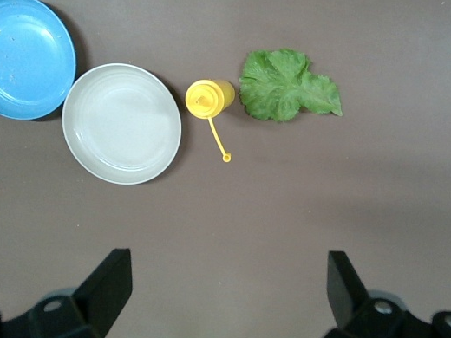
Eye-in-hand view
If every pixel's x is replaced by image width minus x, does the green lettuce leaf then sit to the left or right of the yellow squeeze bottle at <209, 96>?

left

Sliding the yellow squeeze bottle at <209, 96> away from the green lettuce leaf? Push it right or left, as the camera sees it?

left

